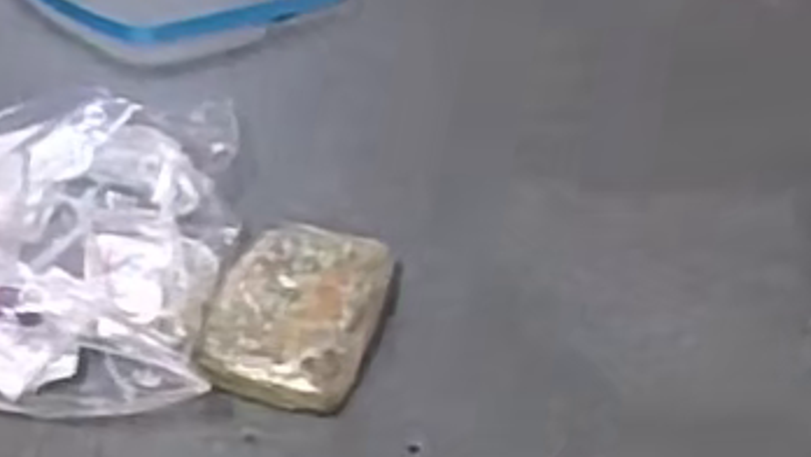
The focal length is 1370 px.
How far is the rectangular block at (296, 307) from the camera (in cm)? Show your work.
Endpoints: (331, 229), (259, 403)
True span ~ 7.6 cm
Apparent span = sqrt((331 - 259)**2 + (403 - 229)**2) = 188 px
Depth = focal length * true span / apparent span = 1370 * 7.6 / 188 = 55.4 cm
